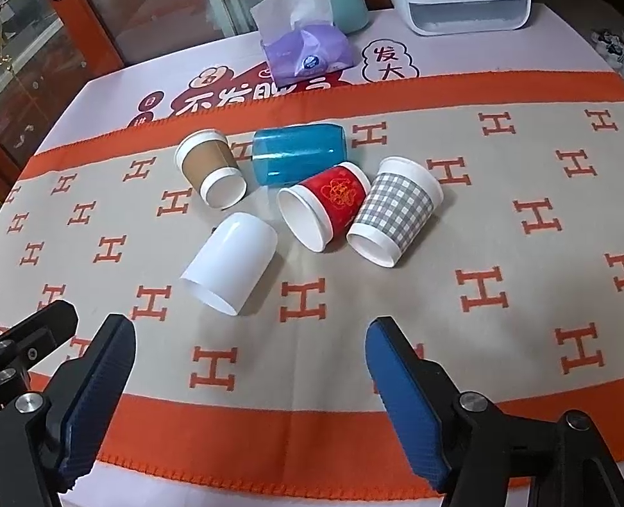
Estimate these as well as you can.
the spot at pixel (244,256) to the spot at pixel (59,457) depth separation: 326 mm.
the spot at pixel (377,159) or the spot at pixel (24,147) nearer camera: The spot at pixel (377,159).
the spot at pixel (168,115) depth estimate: 659 mm.
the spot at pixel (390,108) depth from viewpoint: 540 mm.
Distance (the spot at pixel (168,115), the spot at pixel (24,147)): 1195 mm.
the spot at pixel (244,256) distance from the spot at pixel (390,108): 319 mm.
